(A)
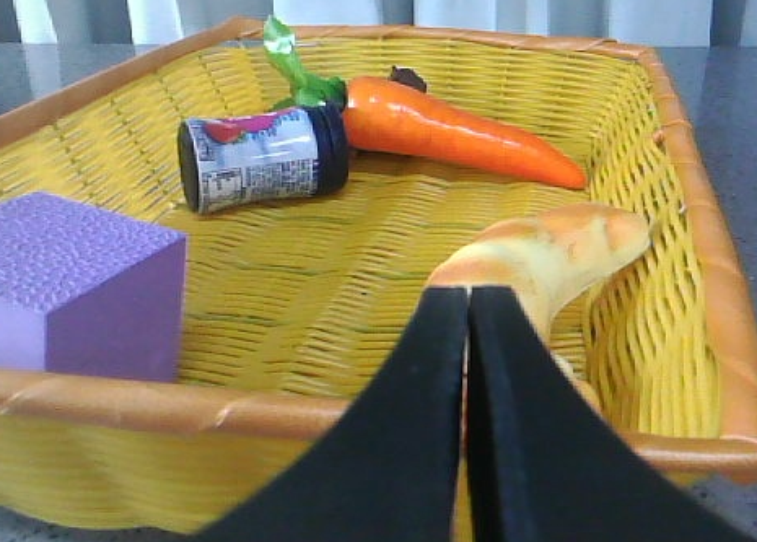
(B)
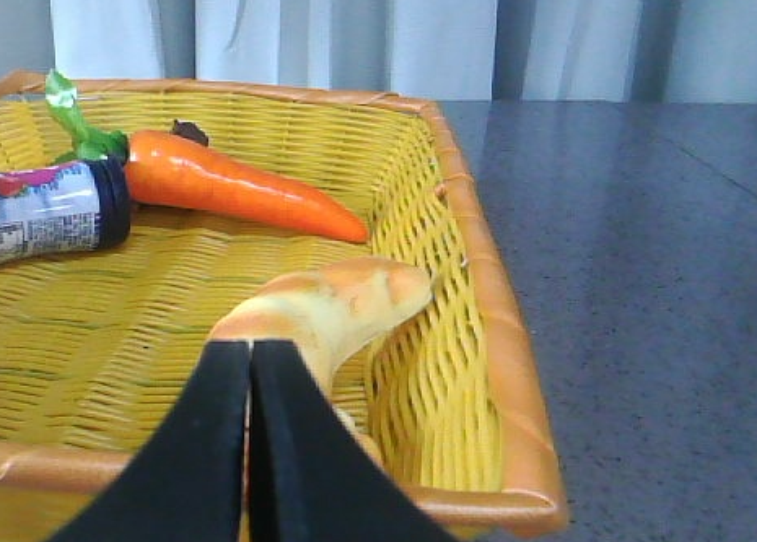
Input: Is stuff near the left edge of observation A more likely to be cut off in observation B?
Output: yes
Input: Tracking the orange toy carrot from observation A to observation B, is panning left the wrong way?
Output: no
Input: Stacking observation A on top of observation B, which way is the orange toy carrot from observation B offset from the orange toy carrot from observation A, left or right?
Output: left
